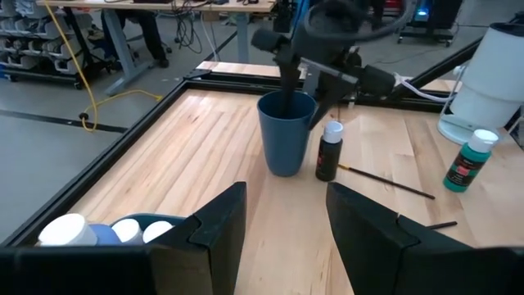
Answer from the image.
Suppose the robot is aiming for the dark paint bottle at 330,148 but is positioned above the teal paint bottle at 472,158 by mistake. To fix this, should it move left or right? left
If this photo were printed on thin paper and held up to a light, would the teal paint bottle at 472,158 look to the left or right of the dark blue round cup when seen from the front? right
